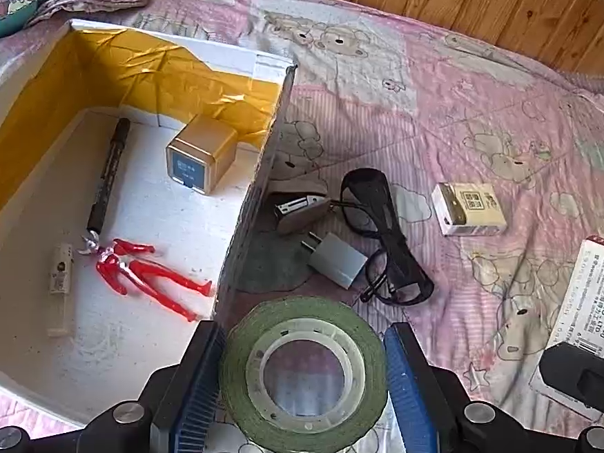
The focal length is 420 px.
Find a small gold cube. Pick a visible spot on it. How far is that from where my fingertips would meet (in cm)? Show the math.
Where the fingertips would meet: at (303, 332), depth ~ 13.1 cm
Small gold cube: at (197, 161), depth ~ 35.6 cm
Ahead = object depth - fingertip depth = 35.6 - 13.1 = 22.5 cm
Right of the fingertips ~ -9.1 cm
Down from the fingertips ~ -8.6 cm
Distance = sqrt(ahead**2 + right**2 + down**2) = sqrt(22.5**2 + (-9.1)**2 + (-8.6)**2) = 25.7 cm
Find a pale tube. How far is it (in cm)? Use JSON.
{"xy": [61, 286], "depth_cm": 30.6}
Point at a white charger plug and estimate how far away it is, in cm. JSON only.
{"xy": [335, 262], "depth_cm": 35.9}
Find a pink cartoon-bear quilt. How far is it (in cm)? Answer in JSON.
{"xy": [511, 141], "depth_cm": 54.5}
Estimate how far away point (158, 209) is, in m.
0.373
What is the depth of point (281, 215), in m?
0.376
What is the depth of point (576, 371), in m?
0.132
